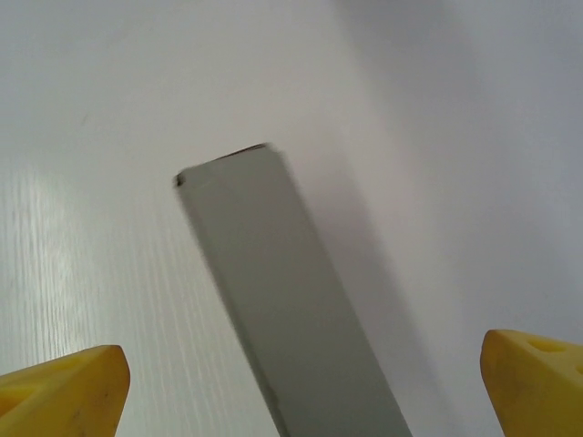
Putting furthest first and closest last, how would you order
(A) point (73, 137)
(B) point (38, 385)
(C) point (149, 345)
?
(A) point (73, 137)
(C) point (149, 345)
(B) point (38, 385)

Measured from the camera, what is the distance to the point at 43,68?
242mm

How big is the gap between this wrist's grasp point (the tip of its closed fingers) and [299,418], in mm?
37

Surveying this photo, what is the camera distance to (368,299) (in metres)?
0.24

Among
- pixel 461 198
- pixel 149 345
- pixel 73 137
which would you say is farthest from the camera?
pixel 461 198

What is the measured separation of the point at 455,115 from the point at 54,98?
295 mm

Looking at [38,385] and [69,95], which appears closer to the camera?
[38,385]

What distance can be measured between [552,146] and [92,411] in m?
0.35

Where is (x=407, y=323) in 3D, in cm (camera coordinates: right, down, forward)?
(7.8, 7.2, 24.1)

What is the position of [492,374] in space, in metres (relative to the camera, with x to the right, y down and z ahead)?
(0.050, 0.040, 0.089)

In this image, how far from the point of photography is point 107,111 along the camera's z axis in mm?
241

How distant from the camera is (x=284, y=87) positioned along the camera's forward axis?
0.878 feet

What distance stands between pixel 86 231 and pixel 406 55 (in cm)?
27.3

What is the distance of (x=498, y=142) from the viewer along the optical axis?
0.932ft

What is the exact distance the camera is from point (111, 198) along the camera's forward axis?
229mm

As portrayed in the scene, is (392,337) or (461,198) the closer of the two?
(392,337)

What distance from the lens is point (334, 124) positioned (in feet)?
0.88

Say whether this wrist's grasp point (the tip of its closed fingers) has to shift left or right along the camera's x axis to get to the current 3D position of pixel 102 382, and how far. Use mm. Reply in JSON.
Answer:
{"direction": "left", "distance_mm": 46}

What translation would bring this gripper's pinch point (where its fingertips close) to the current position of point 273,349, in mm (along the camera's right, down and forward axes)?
(-8, 8, 25)

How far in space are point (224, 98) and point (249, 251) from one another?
6.61 inches

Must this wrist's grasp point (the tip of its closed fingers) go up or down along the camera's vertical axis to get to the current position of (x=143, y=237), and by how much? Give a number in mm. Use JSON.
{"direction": "up", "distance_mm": 23}

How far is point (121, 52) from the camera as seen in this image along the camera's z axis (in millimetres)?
252

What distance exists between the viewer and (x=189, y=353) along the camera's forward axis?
0.21 metres

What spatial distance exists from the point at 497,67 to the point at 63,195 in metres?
0.35

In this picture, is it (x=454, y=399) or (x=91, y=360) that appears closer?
(x=91, y=360)

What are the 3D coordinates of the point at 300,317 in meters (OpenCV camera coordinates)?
(0.002, 0.034, 0.123)

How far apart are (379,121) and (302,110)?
60 millimetres
